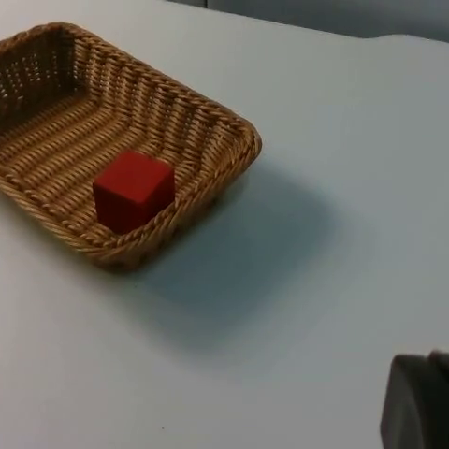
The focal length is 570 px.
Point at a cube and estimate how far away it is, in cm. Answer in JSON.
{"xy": [135, 190], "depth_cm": 45.7}
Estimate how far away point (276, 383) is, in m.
0.415
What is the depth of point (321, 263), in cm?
49.0
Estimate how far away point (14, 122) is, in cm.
59.6
